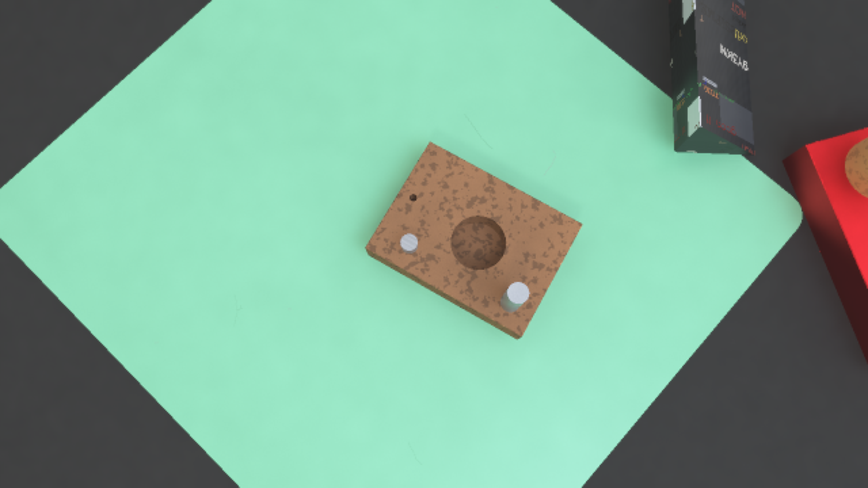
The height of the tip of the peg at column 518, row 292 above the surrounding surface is 1.4 inches.
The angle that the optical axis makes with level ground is 77 degrees.
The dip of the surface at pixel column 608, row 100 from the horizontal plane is 0 degrees.
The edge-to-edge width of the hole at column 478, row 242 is 1.2 inches.
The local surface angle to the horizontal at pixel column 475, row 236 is 0 degrees.
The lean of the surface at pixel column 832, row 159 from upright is 90 degrees.
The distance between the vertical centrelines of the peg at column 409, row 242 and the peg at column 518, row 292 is 2.5 inches.
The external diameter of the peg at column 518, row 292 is 0.4 inches.
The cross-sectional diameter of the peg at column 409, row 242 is 0.4 inches.
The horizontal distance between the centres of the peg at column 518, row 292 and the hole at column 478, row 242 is 1.5 inches.
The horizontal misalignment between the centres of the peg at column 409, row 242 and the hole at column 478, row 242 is 1.5 inches.
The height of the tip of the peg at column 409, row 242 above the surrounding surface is 0.3 inches.
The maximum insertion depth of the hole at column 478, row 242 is 0.6 inches.
